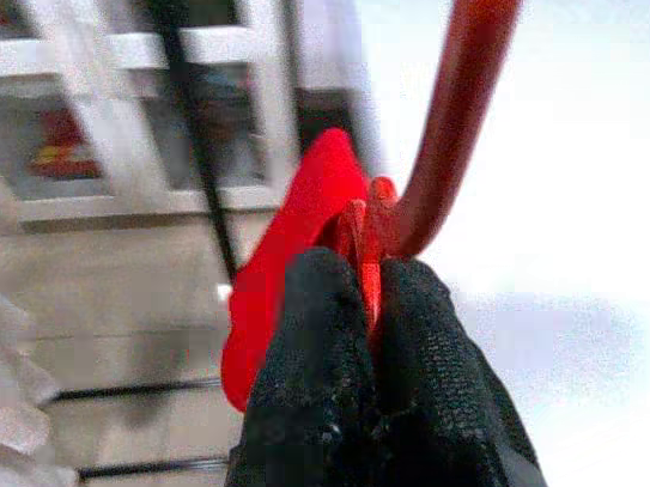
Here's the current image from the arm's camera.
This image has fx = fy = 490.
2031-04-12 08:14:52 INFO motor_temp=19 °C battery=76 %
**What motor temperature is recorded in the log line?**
19 °C

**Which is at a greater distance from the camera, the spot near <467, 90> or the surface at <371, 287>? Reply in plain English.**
In terms of distance to the camera, between the spot near <467, 90> and the surface at <371, 287> the larger belongs to the surface at <371, 287>.

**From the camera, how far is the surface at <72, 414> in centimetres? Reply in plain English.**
The estimated depth of the surface at <72, 414> from the camera is 85.6 centimetres.

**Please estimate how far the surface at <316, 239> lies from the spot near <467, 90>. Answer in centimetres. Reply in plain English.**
The estimated distance from the spot near <467, 90> to the surface at <316, 239> is 8.8 centimetres.

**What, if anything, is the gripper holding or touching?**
The gripper appears to be holding part of a red object between its two black fingers.

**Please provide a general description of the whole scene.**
Two dark, textured gripper fingers extend from the bottom of the image towards a bright red object with a curved, darker red part rising above it. A bright white area fills the right side, while a beige tiled floor and a white-framed structure with panes appear on the left. Thin black bars are also visible on the left, and parts of the image are blurred.

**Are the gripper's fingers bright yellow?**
No, they are black.

